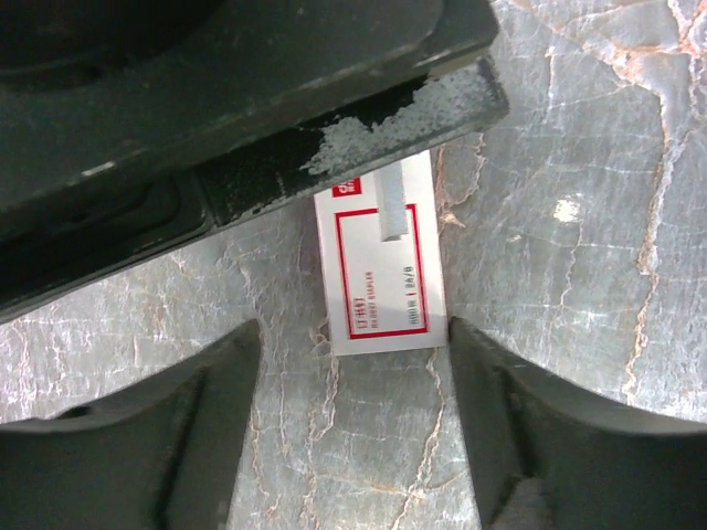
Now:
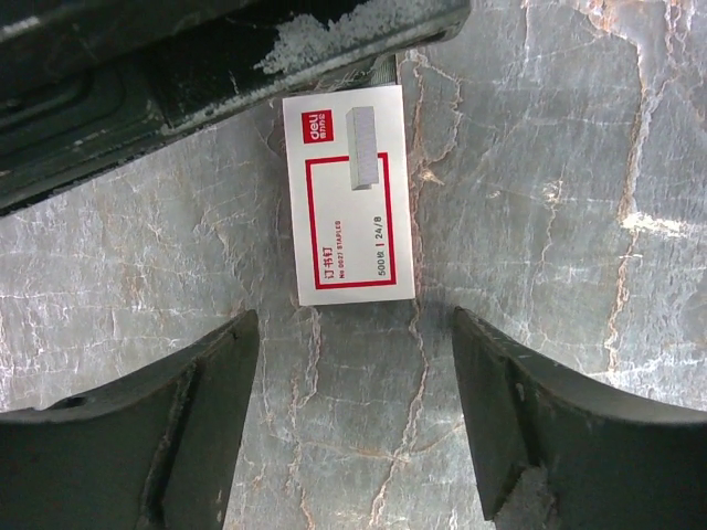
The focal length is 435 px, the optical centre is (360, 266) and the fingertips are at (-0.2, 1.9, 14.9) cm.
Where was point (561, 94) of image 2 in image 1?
[584, 142]
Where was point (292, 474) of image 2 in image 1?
[306, 505]
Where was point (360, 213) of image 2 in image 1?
[391, 263]
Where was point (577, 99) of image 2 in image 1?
[599, 147]
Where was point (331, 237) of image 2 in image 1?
[363, 288]
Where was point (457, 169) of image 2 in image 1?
[479, 212]
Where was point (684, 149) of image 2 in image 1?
[705, 199]
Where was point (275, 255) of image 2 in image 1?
[296, 291]
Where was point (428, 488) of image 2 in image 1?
[441, 525]
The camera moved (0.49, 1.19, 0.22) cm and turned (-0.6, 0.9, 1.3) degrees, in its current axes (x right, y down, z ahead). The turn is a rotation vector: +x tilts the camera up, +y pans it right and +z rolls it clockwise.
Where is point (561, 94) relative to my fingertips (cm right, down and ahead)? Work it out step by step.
Match in image 1: (584, 142)
Lens distortion: small
With the camera's turn undone = (584, 142) rotated by (0.6, -0.9, -1.3) degrees = (573, 133)
Disparity in y = 133 − 94 = 39 px
Pixels from centre = 133 − 266 = -133 px
Depth = (focal length × move down − pixels from centre × move ahead) ÷ disparity = (435 × 1.19 − (-133) × 0.22) ÷ 39 = (517.65 − (-29.26)) ÷ 39 = 546.91 ÷ 39 = 14.0 cm
Right of the camera = (x − centre x) × depth ÷ focal length = (561 − 360) × 14.0 ÷ 435 = 6.5 cm
Down from the camera = (y − centre y) × depth ÷ focal length = (94 − 266) × 14.0 ÷ 435 = -5.5 cm
From the fingertips = (right, down, depth) − fingertips = (6.5, -5.5, 14.0) − (-0.2, 1.9, 14.9) = (6.7, -7.4, -0.9) cm
Is that point where the fingertips would close? no
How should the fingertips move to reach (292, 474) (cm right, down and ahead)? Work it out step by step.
Match in image 1: (306, 505)
Lens distortion: small
With the camera's turn undone = (306, 505) rotated by (0.6, -0.9, -1.3) degrees = (305, 501)
Disparity in y = 501 − 474 = 27 px
Pixels from centre = 501 − 266 = 235 px
Depth = (focal length × move down − pixels from centre × move ahead) ÷ disparity = (435 × 1.19 − 235 × 0.22) ÷ 27 = (517.65 − 51.7) ÷ 27 = 465.95 ÷ 27 = 17.3 cm
Right of the camera = (x − centre x) × depth ÷ focal length = (292 − 360) × 17.3 ÷ 435 = -2.7 cm
Down from the camera = (y − centre y) × depth ÷ focal length = (474 − 266) × 17.3 ÷ 435 = 8.3 cm
From the fingertips = (right, down, depth) − fingertips = (-2.7, 8.3, 17.3) − (-0.2, 1.9, 14.9) = (-2.5, 6.4, 2.4) cm
Is that point where the fingertips would close? no
